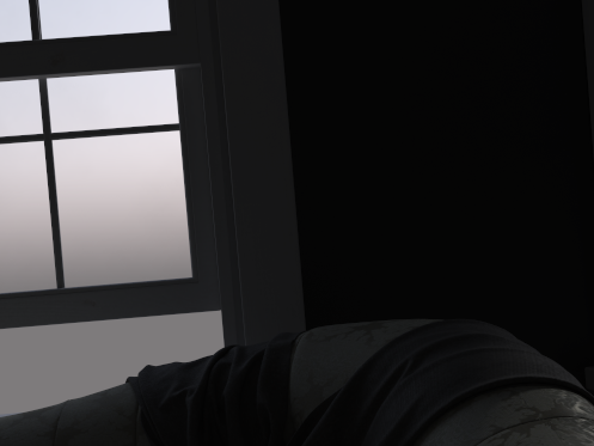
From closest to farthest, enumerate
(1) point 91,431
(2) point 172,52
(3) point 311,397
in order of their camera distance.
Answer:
(3) point 311,397 < (1) point 91,431 < (2) point 172,52

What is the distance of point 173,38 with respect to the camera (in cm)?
312

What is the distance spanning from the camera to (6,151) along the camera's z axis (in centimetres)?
314

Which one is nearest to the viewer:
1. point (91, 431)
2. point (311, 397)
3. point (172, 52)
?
point (311, 397)

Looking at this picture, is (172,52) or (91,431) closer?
(91,431)

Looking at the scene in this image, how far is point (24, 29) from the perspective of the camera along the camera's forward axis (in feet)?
10.2

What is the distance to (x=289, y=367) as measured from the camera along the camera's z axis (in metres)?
2.43

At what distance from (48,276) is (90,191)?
0.92ft

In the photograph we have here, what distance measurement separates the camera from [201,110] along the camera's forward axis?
316cm

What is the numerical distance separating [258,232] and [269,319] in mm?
254

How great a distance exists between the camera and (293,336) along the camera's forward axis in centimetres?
254

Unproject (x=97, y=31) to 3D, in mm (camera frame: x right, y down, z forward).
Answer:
(-580, -552, 3129)

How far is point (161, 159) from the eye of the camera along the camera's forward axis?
3172mm

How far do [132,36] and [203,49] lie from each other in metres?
0.21

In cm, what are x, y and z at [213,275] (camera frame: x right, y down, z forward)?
(-25, 16, 313)

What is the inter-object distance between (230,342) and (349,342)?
0.78m

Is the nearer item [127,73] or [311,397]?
[311,397]

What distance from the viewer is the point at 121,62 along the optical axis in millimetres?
3103

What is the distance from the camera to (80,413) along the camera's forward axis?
101 inches

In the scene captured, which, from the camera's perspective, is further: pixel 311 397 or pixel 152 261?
pixel 152 261

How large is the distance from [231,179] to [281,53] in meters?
0.39

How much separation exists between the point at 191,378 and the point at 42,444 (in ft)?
1.28

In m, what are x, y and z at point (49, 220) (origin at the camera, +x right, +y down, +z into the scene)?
(-0.73, -0.01, 3.14)
